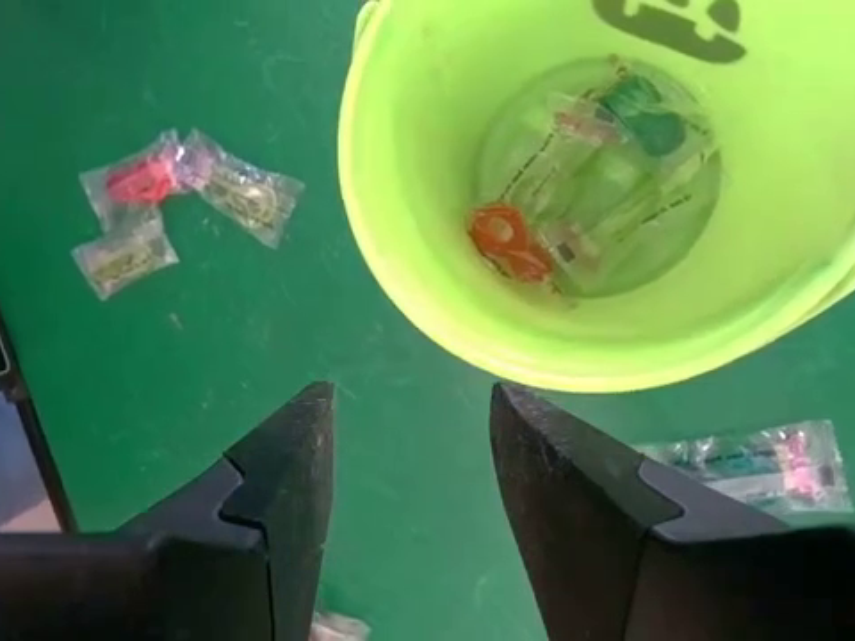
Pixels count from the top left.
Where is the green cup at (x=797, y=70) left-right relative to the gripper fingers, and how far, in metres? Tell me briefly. 0.116 metres right, approximately.
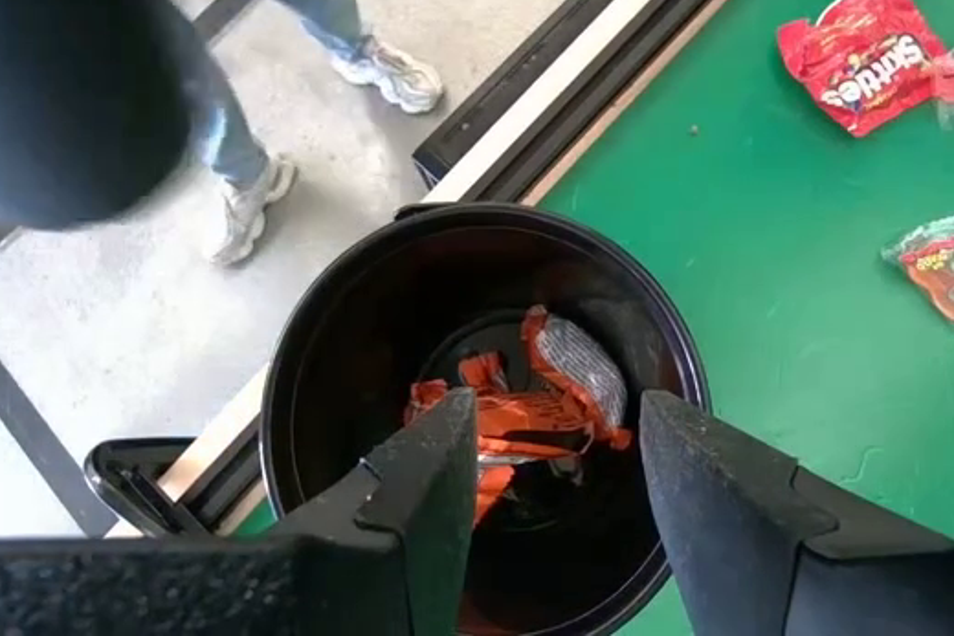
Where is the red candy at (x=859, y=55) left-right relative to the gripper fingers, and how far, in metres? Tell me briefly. 0.169 metres right, approximately.
